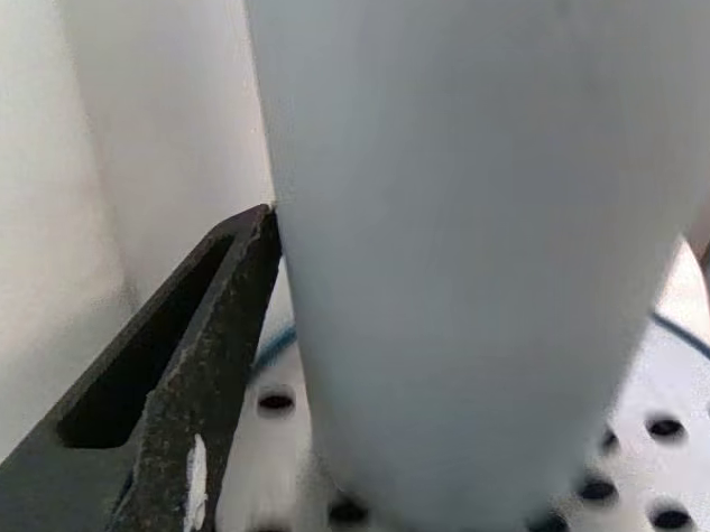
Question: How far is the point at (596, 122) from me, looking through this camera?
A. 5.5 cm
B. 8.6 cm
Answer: B.

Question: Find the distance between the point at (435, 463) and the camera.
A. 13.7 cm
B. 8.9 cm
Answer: A.

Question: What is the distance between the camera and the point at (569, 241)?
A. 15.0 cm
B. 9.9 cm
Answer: B.

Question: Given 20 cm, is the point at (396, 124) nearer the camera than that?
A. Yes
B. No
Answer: A.

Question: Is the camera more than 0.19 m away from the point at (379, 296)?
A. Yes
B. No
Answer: B.

